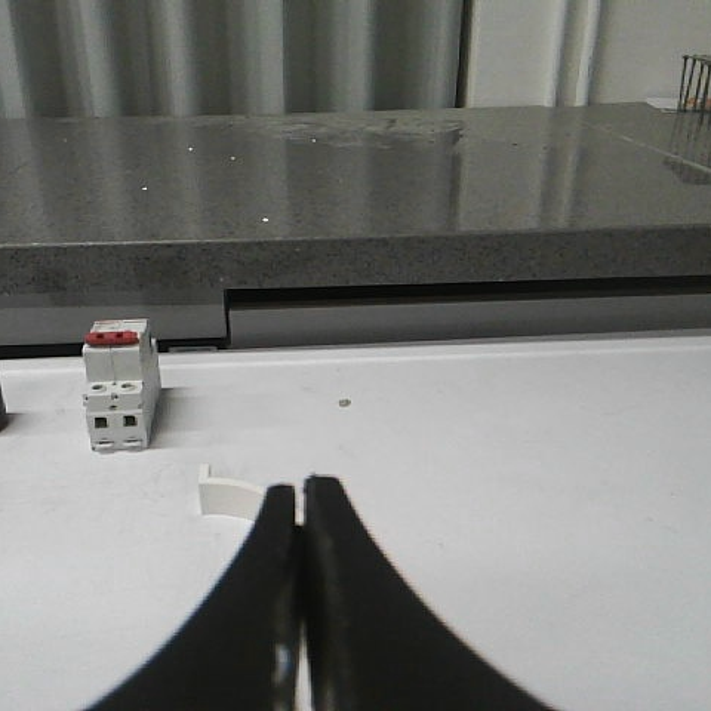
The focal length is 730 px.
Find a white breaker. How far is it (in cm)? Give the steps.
Location: (120, 356)
Opposite edges: (122, 320), (122, 449)
Apparent span = 449 - 320 = 129 px
Physical span: about 8.3 cm
Distance from the camera = focal length * physical span / apparent span = 730 * 8.3 / 129 = 47.0 cm
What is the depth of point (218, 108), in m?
1.08
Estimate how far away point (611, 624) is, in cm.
33.6
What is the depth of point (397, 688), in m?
0.06
